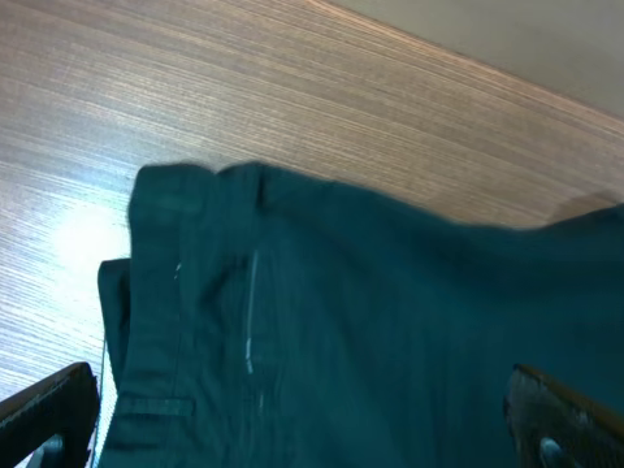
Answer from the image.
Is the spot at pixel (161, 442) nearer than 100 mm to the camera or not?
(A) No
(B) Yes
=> A
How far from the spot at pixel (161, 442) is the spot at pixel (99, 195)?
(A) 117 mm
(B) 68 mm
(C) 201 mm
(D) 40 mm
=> C
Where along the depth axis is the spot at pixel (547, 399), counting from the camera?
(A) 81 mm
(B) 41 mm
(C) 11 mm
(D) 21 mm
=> A
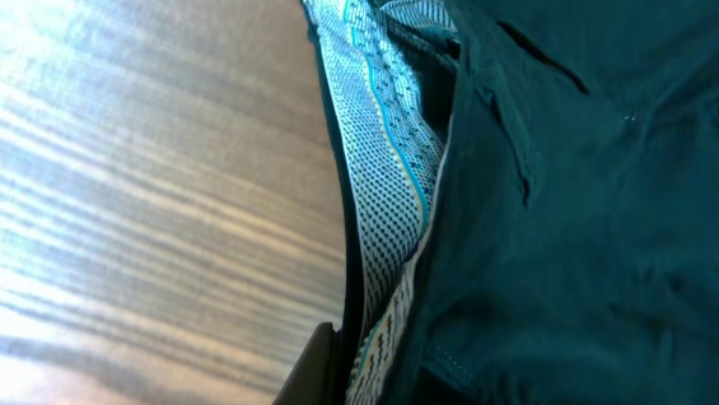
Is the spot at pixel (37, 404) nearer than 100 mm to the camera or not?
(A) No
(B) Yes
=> A
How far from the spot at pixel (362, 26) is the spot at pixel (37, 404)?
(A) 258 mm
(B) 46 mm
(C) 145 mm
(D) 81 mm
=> A
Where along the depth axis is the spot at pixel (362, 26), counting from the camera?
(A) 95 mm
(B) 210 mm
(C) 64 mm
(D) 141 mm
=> B
